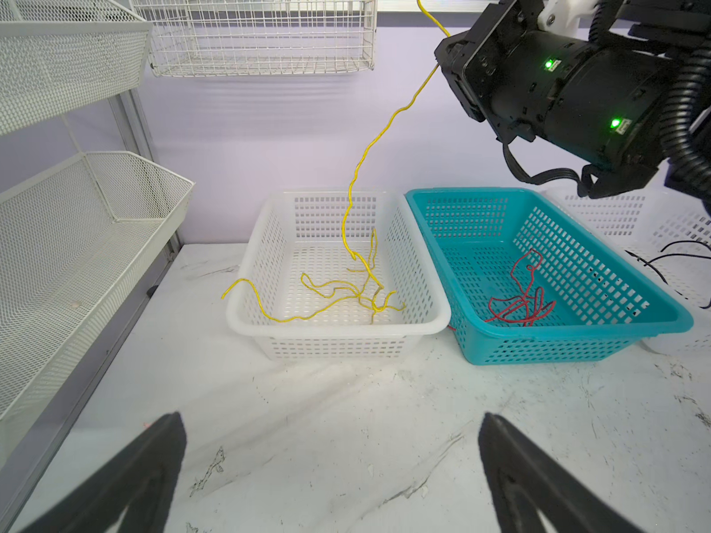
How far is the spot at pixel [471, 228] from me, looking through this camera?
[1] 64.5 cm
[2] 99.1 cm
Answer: 1
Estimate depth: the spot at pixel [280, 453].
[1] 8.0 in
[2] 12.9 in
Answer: 2
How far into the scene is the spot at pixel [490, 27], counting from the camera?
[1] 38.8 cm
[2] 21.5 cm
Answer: 2
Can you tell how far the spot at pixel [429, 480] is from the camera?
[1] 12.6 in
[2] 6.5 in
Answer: 1
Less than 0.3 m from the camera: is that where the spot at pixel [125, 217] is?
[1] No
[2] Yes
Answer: 1
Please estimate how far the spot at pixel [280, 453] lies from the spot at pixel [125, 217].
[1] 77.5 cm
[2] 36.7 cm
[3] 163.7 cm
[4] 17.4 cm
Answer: 2
